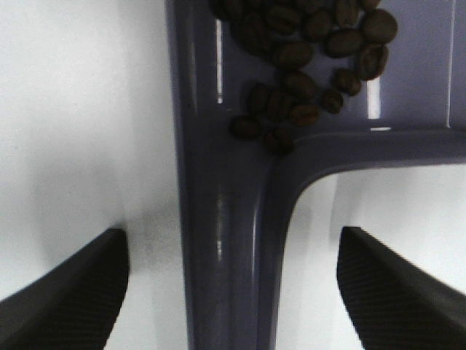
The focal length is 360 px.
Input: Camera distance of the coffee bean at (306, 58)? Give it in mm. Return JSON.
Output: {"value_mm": 118}
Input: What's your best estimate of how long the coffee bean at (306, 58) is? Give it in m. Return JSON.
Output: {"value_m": 0.014}
